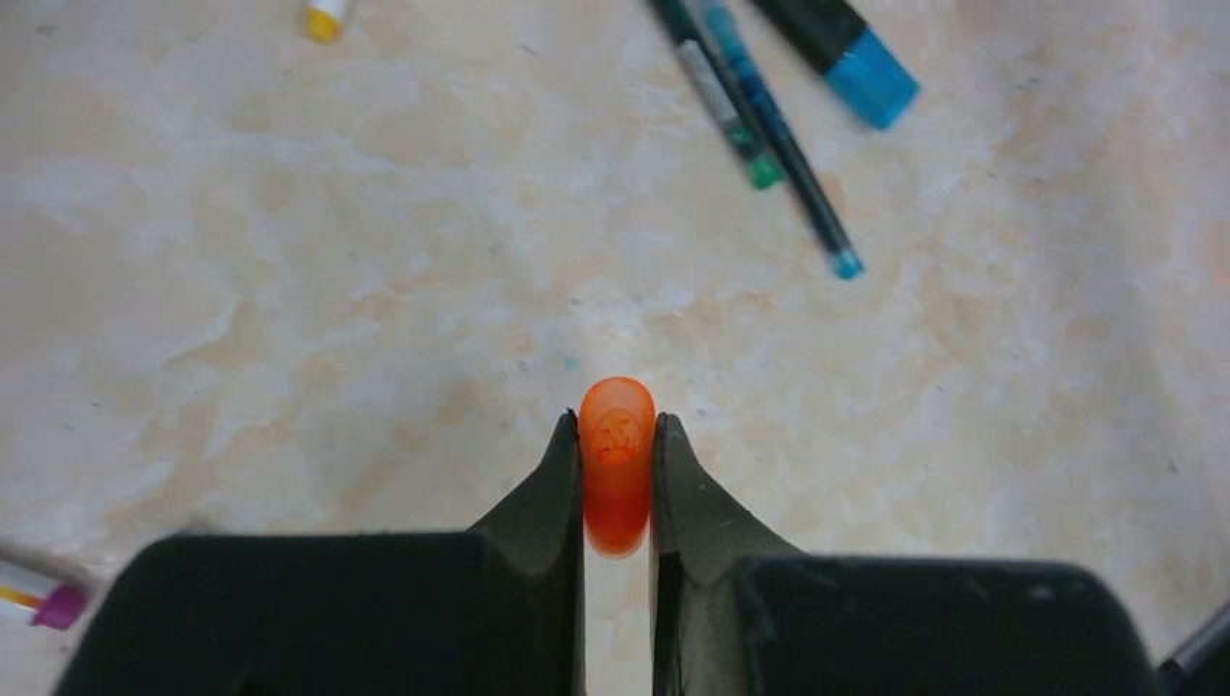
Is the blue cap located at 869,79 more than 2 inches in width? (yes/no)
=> No
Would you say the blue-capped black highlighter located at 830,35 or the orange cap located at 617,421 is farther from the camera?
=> That would be the blue-capped black highlighter.
